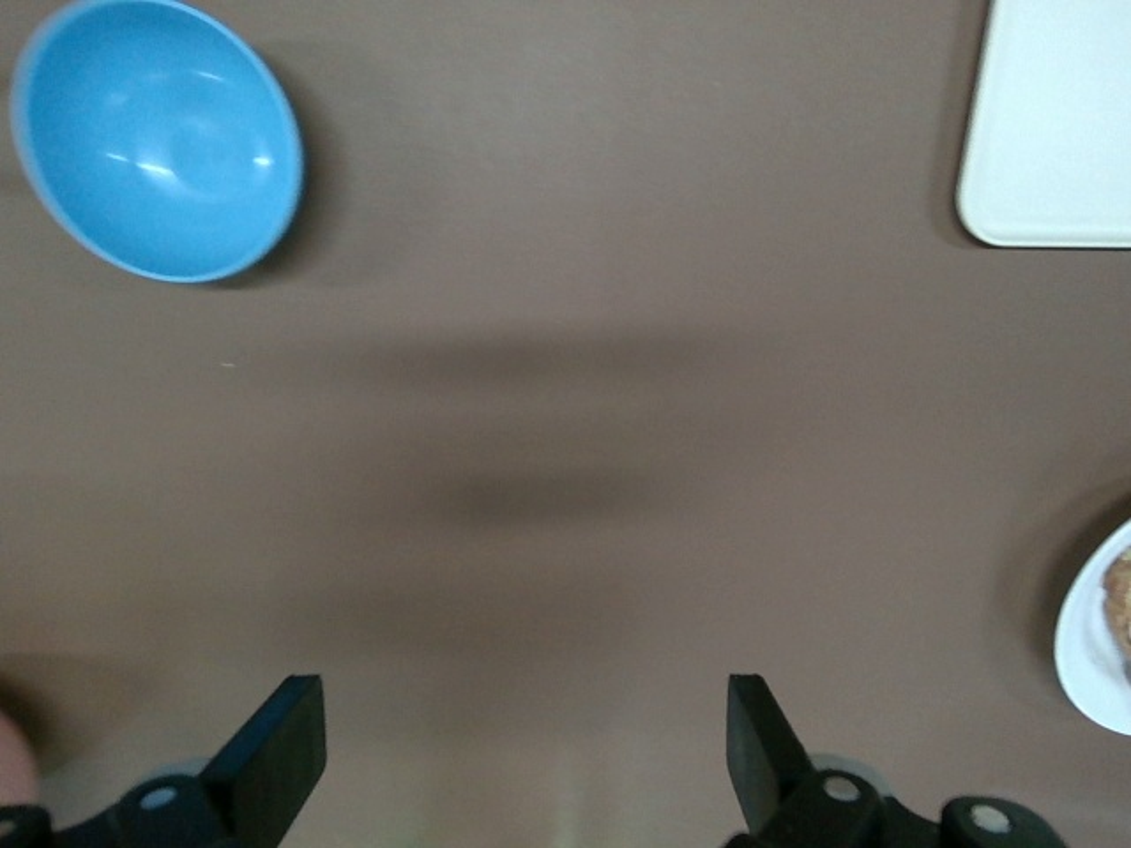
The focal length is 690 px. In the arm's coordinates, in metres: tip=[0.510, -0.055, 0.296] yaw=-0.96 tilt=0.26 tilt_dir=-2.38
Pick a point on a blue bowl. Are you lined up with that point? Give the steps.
Blue bowl: at (159, 142)
Spot straight below the gripper: (535, 372)
Offset right in the picture: about -0.201 m
Offset up in the picture: about 0.142 m
Picture right, in the arm's axes = (cos(yaw), sin(yaw)) = (cos(-0.96), sin(-0.96)) = (0.574, -0.819)
Picture up, in the arm's axes = (-sin(yaw), cos(yaw)) = (0.819, 0.574)
Move = offset right * picture right + offset up * picture up = -0.201 * (0.574, -0.819) + 0.142 * (0.819, 0.574) = (0.001, 0.246) m
Goal = tip + move = (0.510, -0.055) + (0.001, 0.246) = (0.511, 0.191) m
Length of the move = sqrt(0.001^2 + 0.246^2) = 0.246 m
Lined up (within 0.02 m)? 0.246 >= 0.02, so no
